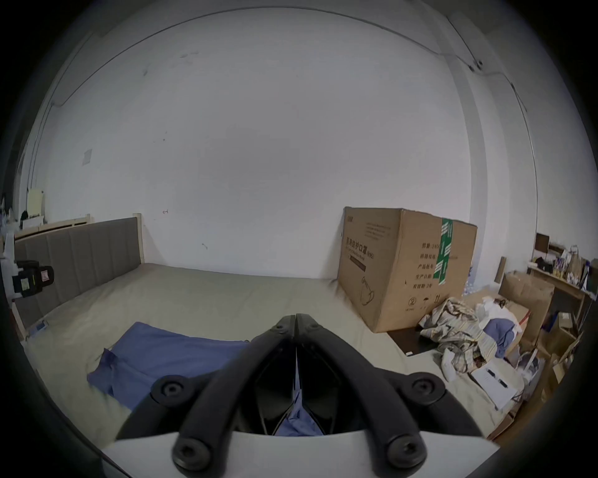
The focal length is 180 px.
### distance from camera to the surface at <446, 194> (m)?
1.177 m.

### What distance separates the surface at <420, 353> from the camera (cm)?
46.4 cm.

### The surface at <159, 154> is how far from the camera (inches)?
37.3 in.

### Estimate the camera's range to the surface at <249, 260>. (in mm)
1152 mm.

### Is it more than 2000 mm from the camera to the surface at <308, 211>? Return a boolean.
False

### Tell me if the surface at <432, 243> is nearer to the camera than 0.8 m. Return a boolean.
True

